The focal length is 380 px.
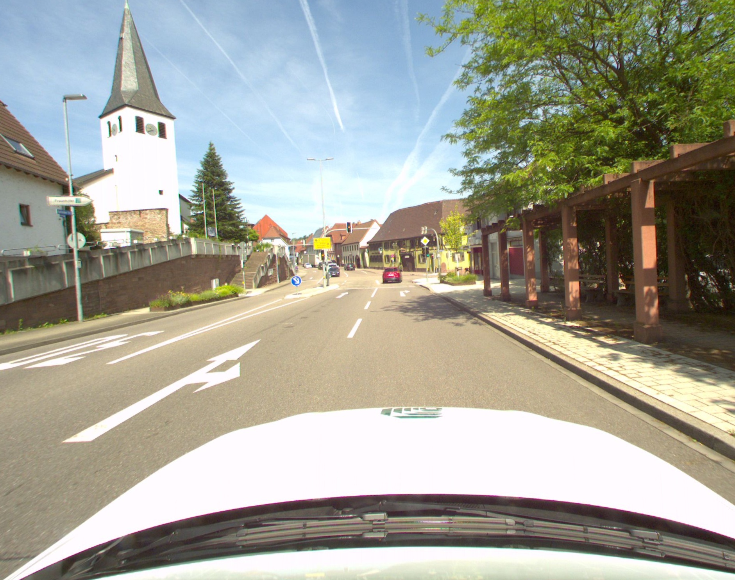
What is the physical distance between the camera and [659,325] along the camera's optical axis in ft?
23.2

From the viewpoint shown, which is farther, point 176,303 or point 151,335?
point 176,303

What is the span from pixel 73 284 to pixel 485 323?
1533 cm

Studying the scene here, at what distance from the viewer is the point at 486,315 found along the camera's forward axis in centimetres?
1061

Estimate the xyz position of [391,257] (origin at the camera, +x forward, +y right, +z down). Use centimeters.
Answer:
(6357, 438, -555)

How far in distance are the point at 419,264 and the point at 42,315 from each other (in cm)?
5591

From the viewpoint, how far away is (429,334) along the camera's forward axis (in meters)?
8.52

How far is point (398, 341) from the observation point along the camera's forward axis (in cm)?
782

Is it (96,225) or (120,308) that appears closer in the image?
(120,308)

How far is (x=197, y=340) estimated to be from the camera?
8930 mm

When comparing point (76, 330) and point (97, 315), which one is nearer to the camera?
point (76, 330)

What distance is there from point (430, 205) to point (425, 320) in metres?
58.6

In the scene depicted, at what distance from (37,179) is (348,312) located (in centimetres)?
1859

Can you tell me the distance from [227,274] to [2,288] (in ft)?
97.3

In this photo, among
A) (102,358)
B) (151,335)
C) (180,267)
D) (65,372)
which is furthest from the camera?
(180,267)

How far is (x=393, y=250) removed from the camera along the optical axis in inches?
2895

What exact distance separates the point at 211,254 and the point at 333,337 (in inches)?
1145

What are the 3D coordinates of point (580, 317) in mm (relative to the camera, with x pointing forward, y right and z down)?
(8806, 5207, 662)

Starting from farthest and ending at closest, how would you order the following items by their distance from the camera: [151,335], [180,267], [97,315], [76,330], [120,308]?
1. [180,267]
2. [120,308]
3. [97,315]
4. [76,330]
5. [151,335]

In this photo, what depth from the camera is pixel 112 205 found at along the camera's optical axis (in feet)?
172

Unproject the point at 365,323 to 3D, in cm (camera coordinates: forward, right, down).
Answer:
(1069, 0, 90)

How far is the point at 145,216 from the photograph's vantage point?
39.8m

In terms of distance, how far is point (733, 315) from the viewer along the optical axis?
7431 millimetres
